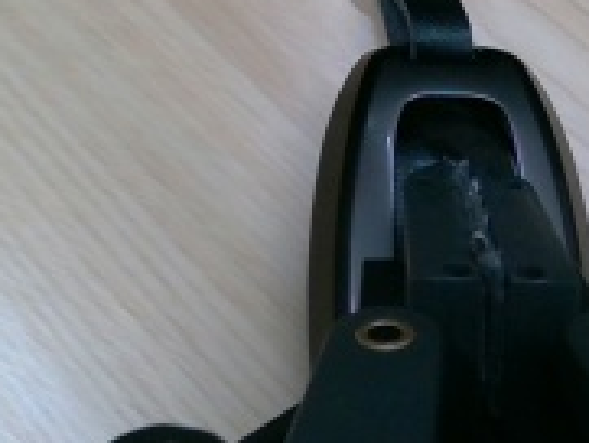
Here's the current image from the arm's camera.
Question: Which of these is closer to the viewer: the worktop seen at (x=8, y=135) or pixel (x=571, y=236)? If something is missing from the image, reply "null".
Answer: Pixel (x=571, y=236).

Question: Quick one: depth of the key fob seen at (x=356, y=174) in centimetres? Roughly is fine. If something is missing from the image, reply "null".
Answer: Approx. 9 centimetres.

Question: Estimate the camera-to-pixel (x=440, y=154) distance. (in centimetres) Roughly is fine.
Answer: Approx. 9 centimetres.

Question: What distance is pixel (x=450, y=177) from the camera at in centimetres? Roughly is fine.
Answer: Approx. 9 centimetres.

